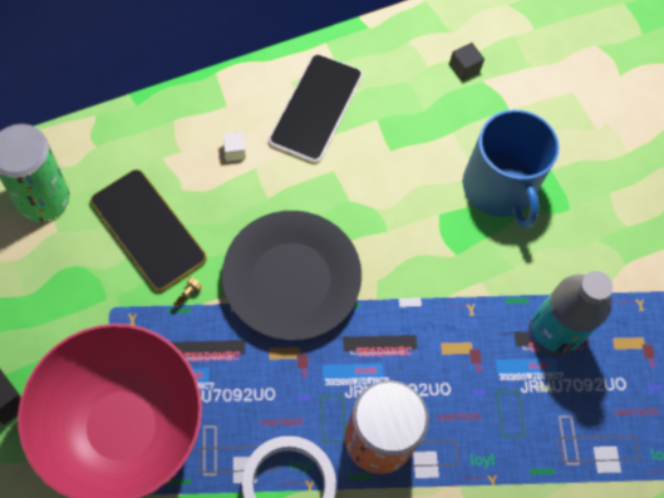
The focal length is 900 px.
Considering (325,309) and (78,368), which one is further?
(325,309)

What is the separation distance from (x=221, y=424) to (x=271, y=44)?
1.480 metres

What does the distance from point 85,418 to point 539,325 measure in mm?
504

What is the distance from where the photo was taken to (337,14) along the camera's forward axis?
232.1 cm

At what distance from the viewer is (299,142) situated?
1111 mm

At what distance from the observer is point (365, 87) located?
1.159 m

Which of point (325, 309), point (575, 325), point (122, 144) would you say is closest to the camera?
point (575, 325)

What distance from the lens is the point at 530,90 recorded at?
3.840 ft

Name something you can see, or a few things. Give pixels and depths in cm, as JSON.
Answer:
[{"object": "bowl", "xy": [109, 414], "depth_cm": 96.5}, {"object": "can", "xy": [385, 427], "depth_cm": 87.3}]

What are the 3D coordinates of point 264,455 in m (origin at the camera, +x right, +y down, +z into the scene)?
(-0.071, 0.217, 0.940)

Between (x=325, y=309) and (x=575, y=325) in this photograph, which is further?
(x=325, y=309)

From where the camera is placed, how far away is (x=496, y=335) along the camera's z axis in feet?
3.396

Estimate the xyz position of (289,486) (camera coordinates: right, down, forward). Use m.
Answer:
(-0.045, 0.252, 0.952)

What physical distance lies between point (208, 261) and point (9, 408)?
0.910ft

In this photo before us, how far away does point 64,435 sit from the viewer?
3.093ft

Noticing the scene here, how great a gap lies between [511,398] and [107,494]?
44.7 cm

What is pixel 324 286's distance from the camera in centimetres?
104.1

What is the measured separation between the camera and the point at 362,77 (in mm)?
1157
